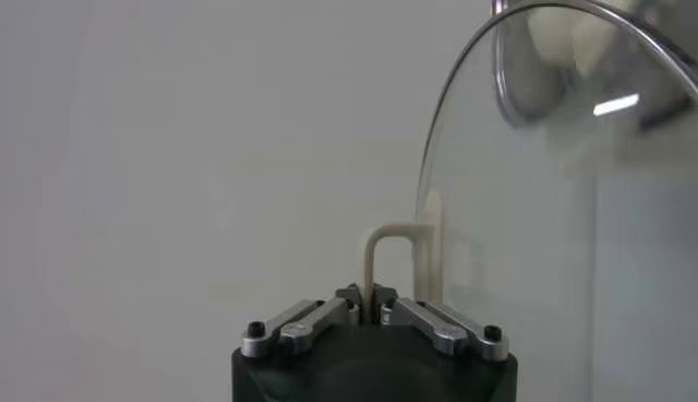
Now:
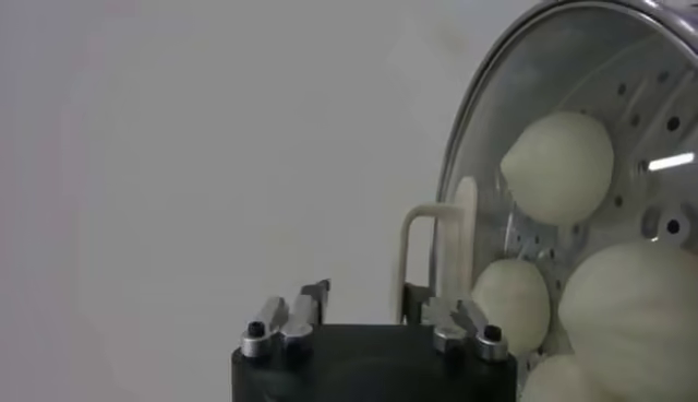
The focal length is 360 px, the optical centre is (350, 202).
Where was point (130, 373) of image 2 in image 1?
[227, 182]
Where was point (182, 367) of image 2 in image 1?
[269, 177]
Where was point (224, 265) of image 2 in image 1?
[299, 91]
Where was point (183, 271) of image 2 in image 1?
[265, 97]
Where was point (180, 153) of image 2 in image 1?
out of view
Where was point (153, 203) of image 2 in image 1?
[237, 40]
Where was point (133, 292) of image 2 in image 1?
[225, 116]
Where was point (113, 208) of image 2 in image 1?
[205, 45]
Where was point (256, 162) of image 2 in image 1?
[324, 0]
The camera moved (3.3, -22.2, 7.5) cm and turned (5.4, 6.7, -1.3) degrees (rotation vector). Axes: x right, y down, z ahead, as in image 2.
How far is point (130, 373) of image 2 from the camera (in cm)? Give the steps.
In image 1: (227, 182)
Lens distortion: small
Without the rotation = (227, 182) rotated by (-5.4, -6.7, 1.3) degrees = (178, 212)
Shift in y = 212 - 373 = -161 px
Pixels from centre = 212 - 202 = 10 px
Depth = (focal length · move down - pixels from centre · move ahead) / shift = (360 · (-22.2) - 10 · 7.5) / (-161) = (-7992 - 75) / (-161) = -8067 / (-161) = 50.1 cm
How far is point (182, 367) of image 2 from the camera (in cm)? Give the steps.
In image 1: (269, 177)
Lens distortion: small
Without the rotation = (269, 177) rotated by (-5.4, -6.7, 1.3) degrees = (224, 208)
Shift in y = 208 - 367 = -159 px
Pixels from centre = 208 - 202 = 6 px
Depth = (focal length · move down - pixels from centre · move ahead) / shift = (360 · (-22.2) - 6 · 7.5) / (-159) = (-7992 - 45) / (-159) = -8037 / (-159) = 50.5 cm
